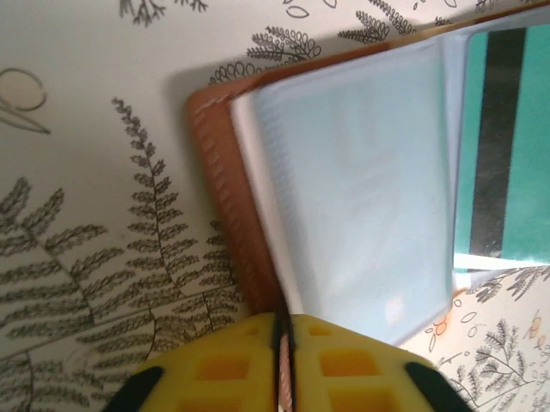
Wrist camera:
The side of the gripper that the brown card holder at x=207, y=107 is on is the left.
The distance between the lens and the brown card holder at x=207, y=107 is 7.5 centimetres.
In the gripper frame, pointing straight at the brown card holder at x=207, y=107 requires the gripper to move up.
